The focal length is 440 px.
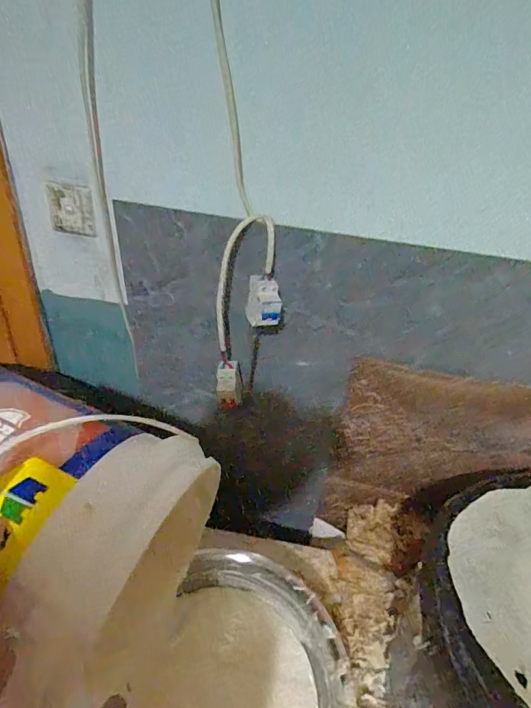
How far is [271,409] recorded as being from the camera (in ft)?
3.032

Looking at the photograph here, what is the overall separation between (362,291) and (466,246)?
16.6 cm

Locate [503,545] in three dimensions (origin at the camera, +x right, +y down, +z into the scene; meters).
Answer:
(0.332, 0.268, 0.608)

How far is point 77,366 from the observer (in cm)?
104.6

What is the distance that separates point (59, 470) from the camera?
0.430m

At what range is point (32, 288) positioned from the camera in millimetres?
943

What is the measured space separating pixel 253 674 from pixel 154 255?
2.388ft

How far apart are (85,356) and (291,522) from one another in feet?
2.116

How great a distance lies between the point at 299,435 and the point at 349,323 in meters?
0.297

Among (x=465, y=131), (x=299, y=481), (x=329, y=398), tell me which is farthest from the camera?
(x=299, y=481)

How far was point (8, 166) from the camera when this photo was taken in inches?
29.01

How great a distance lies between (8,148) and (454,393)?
2.869 ft

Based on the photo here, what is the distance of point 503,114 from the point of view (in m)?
0.493

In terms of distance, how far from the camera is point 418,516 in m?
0.944

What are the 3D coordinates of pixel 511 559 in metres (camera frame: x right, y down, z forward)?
(0.335, 0.280, 0.593)

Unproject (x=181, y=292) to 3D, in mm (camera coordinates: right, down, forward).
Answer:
(-163, -120, 847)

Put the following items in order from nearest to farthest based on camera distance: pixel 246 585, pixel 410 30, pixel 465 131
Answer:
pixel 410 30 < pixel 465 131 < pixel 246 585

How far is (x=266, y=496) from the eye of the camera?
1.054 meters

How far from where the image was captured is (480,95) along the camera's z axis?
1.520 ft

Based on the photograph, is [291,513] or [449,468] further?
[291,513]

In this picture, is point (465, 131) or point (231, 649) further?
point (231, 649)

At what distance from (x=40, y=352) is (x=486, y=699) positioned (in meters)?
1.020

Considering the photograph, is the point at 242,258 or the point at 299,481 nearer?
the point at 242,258
